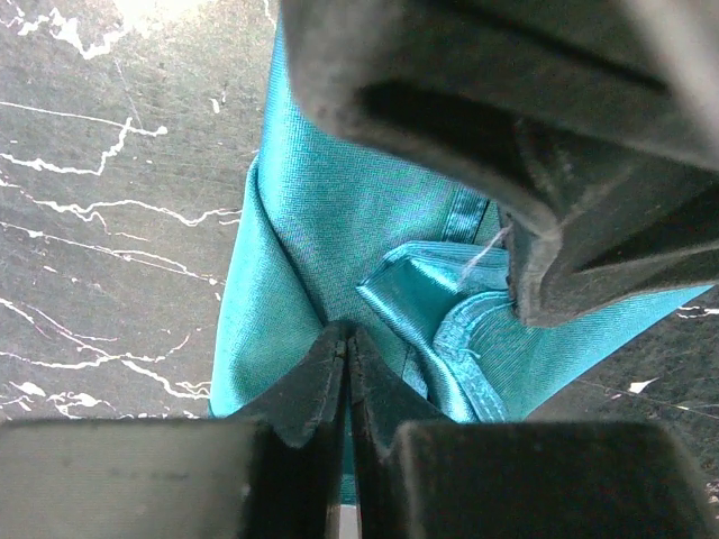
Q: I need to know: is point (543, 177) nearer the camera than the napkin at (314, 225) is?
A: yes
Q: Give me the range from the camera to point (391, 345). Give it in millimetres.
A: 143 mm
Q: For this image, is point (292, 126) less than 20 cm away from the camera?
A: yes
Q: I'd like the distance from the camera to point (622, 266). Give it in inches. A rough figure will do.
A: 4 in
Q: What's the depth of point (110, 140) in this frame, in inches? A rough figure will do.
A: 5 in
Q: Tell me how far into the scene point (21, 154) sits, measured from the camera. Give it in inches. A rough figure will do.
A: 6 in
